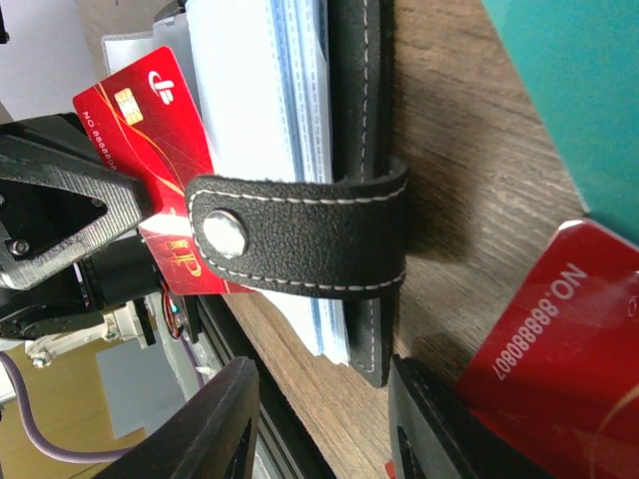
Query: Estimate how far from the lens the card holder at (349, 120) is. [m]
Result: 0.08
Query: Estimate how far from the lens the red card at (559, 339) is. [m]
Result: 0.06
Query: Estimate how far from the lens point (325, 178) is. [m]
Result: 0.08
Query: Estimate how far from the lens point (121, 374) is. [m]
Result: 3.48
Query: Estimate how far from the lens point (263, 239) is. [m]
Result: 0.07
